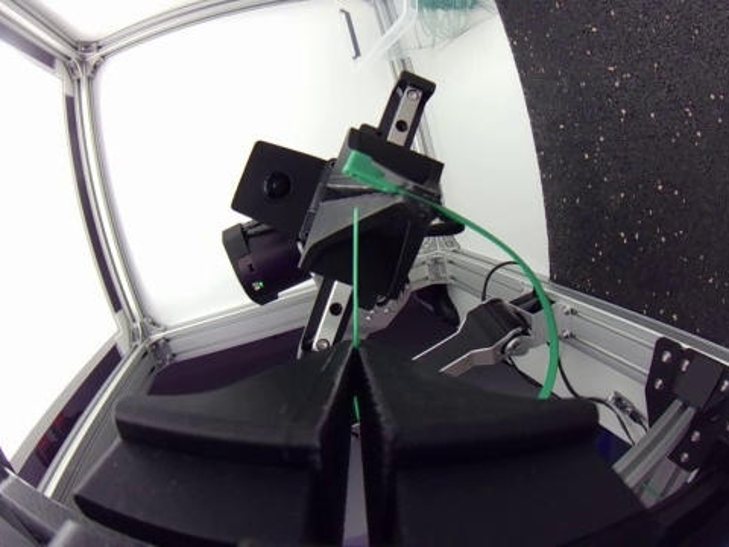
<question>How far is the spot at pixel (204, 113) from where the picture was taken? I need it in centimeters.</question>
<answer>approximately 63.5 cm</answer>
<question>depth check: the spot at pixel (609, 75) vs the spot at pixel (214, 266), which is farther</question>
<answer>the spot at pixel (214, 266)</answer>
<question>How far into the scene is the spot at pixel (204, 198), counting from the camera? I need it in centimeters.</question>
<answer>approximately 68.2 cm</answer>
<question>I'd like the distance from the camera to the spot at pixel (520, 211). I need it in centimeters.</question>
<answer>approximately 52.9 cm</answer>
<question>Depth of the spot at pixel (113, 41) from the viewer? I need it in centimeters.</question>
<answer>approximately 49.5 cm</answer>
